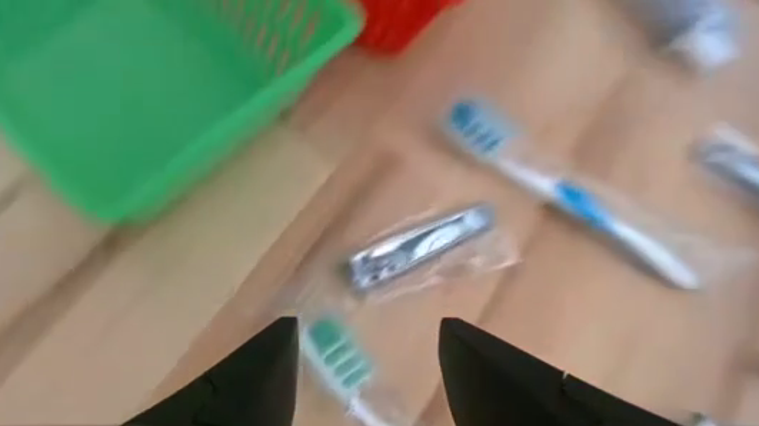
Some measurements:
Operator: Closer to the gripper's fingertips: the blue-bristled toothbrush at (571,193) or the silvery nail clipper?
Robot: silvery nail clipper
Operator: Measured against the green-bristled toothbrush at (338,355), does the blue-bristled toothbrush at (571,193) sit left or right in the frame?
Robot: right
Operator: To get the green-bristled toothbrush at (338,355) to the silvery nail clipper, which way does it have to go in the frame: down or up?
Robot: up
